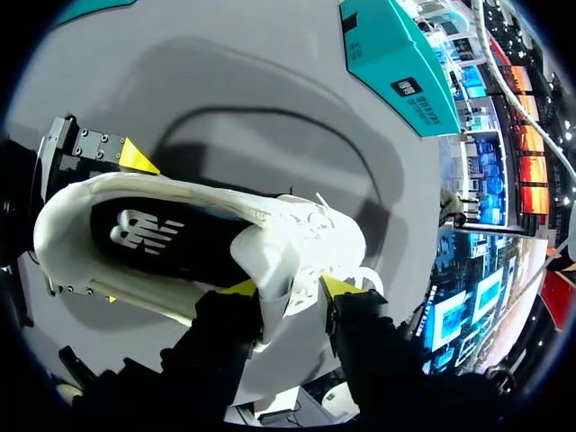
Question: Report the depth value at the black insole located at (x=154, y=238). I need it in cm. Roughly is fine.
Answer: 11 centimetres

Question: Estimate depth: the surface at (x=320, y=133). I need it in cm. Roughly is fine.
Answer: 24 centimetres

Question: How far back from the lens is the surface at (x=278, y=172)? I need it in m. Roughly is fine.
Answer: 0.21 metres

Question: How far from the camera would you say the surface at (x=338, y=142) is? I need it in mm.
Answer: 263 millimetres

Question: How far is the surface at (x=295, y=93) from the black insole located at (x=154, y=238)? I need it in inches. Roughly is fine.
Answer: 9 inches

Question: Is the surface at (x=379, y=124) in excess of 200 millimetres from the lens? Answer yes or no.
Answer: Yes

